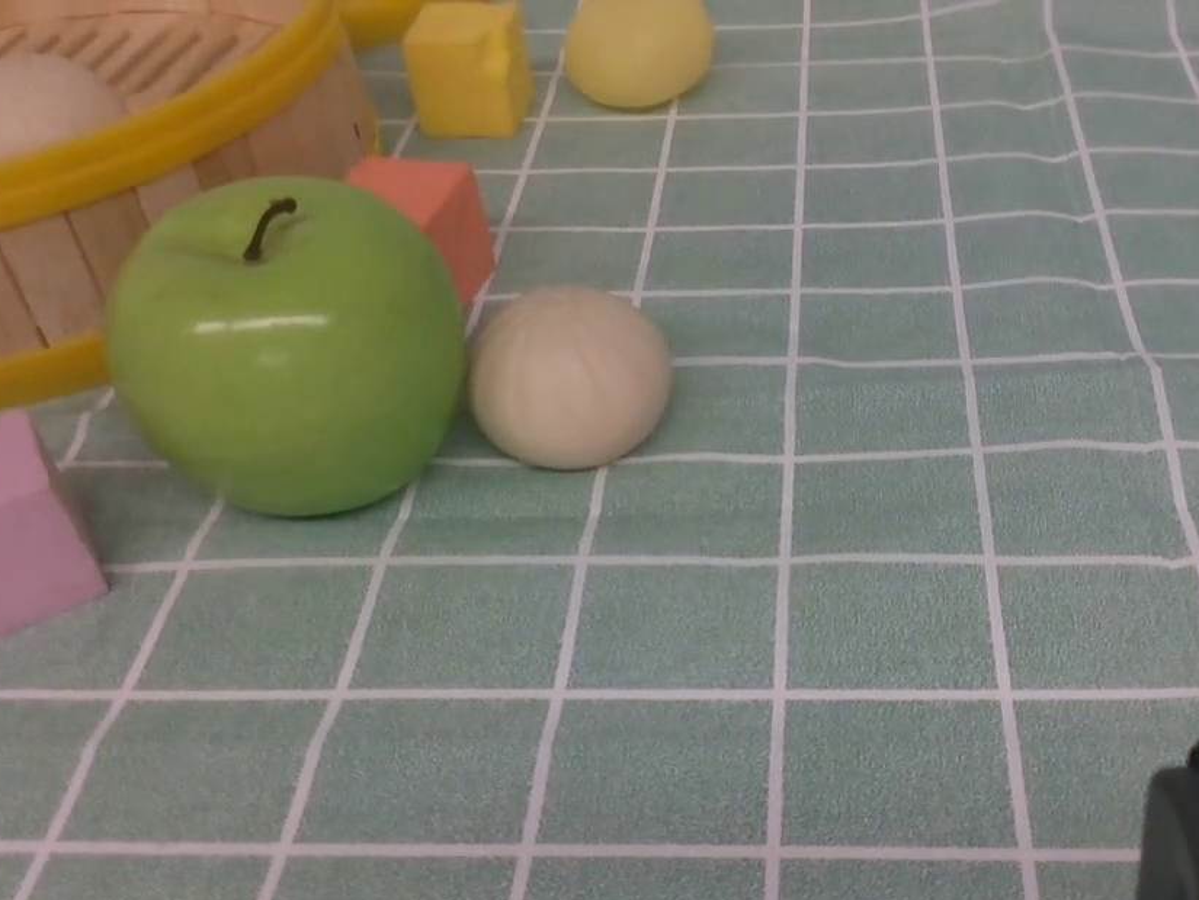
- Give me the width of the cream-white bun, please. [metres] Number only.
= 0.053
